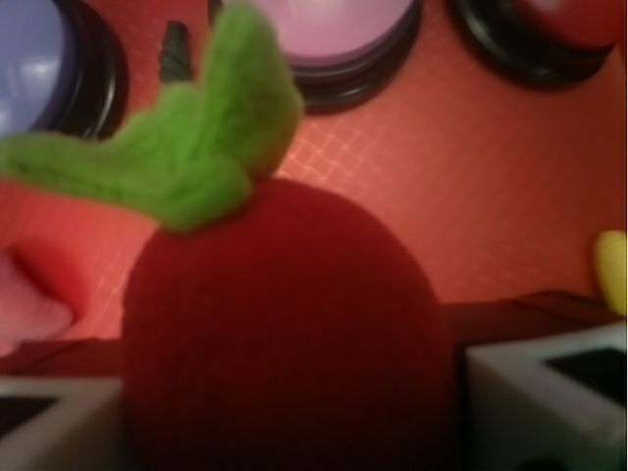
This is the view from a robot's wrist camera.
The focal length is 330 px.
- Please report the distance between the lens and the spot at pixel column 71, row 208. Give it in cm. Number only.
= 15
- Range to the spot at pixel column 473, row 69? Give it in cm. Number only.
= 14
- What distance is the spot at pixel column 29, row 70 from the camera at? Give it in cm. Number only.
= 11
- Find the depth of the spot at pixel column 551, row 168. Give it in cm. Number only.
= 14
